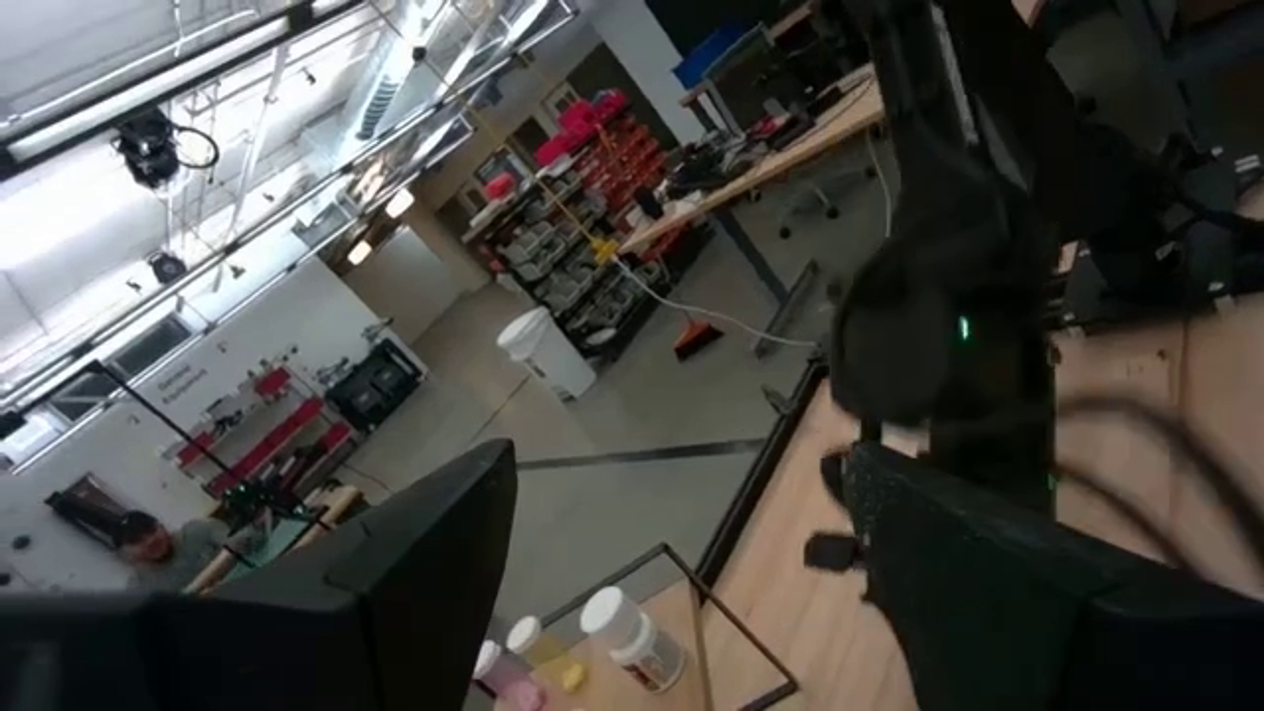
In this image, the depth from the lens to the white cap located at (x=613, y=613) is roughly 38.9 centimetres.
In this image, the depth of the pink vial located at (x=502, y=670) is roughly 45.8 centimetres.
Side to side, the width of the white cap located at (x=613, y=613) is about 3.6 centimetres.
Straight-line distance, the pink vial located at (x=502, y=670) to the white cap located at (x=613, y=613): 12.7 centimetres.
